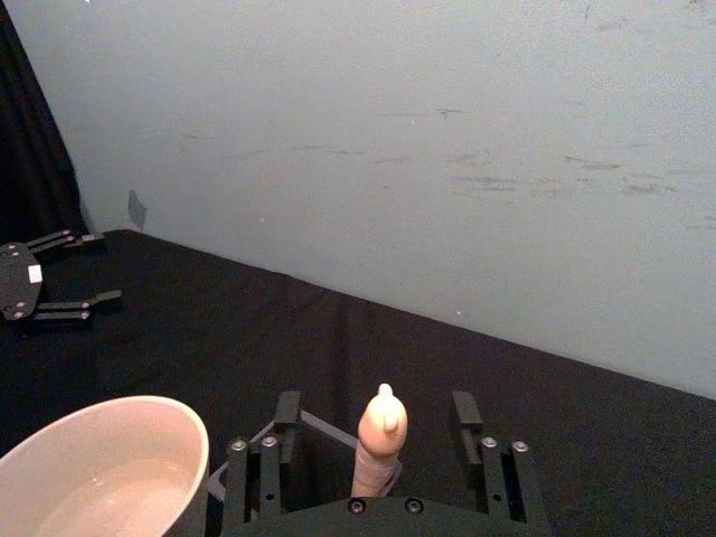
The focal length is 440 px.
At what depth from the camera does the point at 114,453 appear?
30.1cm

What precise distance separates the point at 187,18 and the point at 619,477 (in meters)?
0.63

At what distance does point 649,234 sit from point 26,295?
0.48m

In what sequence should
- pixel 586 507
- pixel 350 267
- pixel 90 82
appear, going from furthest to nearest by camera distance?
1. pixel 90 82
2. pixel 350 267
3. pixel 586 507

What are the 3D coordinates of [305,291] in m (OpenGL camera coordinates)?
(-0.063, -0.029, -0.557)

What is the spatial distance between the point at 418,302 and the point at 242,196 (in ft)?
0.94

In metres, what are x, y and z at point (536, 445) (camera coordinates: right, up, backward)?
(0.136, -0.133, -0.329)

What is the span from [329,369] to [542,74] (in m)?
0.31

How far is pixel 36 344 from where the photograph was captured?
0.51 m

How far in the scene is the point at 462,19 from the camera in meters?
0.35

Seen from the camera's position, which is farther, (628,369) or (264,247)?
(264,247)

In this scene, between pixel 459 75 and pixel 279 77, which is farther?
pixel 279 77

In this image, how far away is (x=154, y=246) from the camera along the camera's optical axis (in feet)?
2.46

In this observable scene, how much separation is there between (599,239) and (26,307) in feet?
1.47

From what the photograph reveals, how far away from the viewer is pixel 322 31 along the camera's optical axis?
430 millimetres

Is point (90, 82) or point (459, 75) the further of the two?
point (90, 82)

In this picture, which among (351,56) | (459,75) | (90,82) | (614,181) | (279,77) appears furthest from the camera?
(90,82)

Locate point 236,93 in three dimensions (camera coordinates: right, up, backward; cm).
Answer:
(-14.5, 21.3, -53.3)

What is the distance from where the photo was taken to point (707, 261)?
32.1 cm

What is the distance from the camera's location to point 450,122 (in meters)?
0.39

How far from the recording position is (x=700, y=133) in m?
0.29

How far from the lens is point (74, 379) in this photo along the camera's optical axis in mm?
448

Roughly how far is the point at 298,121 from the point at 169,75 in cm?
23.1
